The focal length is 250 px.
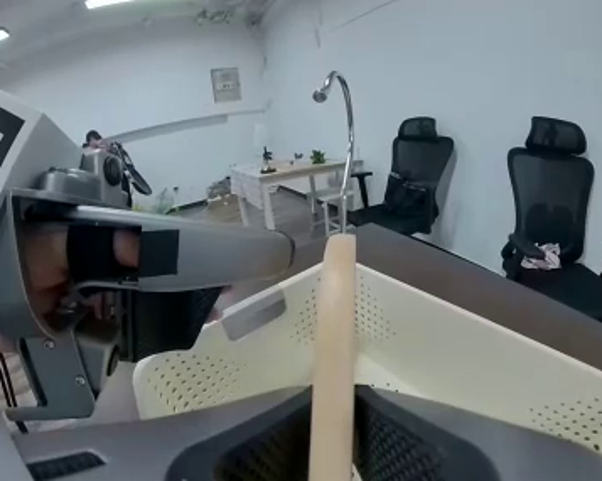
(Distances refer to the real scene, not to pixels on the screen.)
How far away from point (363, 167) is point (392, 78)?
3.006 feet

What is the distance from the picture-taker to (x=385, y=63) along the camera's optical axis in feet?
6.31

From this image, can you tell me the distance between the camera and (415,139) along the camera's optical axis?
1.75 metres

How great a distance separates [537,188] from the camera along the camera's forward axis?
0.95m

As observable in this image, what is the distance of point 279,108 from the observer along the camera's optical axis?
13.097 feet

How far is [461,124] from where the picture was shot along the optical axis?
4.924 feet

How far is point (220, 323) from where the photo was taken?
241mm

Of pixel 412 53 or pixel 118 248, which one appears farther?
pixel 412 53

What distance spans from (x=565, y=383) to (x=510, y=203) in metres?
1.71

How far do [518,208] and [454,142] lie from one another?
81.5 centimetres

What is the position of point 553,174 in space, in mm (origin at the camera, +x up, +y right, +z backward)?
(375, 1267, -908)

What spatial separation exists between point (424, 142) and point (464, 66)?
24.16 inches

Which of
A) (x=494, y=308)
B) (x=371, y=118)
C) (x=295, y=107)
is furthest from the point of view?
(x=295, y=107)

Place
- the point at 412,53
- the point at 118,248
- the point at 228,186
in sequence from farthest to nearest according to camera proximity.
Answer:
the point at 228,186
the point at 412,53
the point at 118,248

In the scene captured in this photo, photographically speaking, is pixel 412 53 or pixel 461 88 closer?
pixel 461 88

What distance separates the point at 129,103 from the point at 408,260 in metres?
4.54

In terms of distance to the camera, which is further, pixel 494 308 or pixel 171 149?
pixel 171 149

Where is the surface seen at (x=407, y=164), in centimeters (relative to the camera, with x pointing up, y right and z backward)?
(60.3, 80.5, -182.9)

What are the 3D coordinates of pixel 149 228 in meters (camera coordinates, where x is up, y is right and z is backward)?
(0.006, -0.066, -0.105)

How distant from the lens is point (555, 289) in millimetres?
767

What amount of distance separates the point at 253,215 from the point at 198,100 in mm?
2227

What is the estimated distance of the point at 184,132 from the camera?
3947mm

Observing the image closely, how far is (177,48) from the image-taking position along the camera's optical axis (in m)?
3.35
